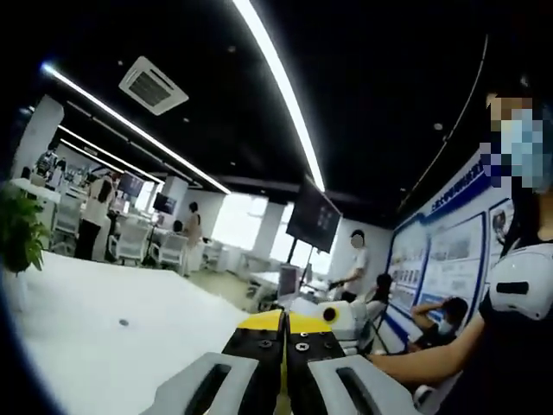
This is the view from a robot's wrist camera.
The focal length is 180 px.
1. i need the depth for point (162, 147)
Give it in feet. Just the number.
10.3
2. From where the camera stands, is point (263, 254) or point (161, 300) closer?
point (161, 300)
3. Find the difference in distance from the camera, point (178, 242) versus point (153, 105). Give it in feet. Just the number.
3.9
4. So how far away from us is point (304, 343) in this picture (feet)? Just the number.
0.2
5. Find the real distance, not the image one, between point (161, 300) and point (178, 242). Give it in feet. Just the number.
7.9
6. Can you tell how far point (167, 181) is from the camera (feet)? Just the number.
17.4
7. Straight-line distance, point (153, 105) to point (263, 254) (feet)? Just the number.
14.7
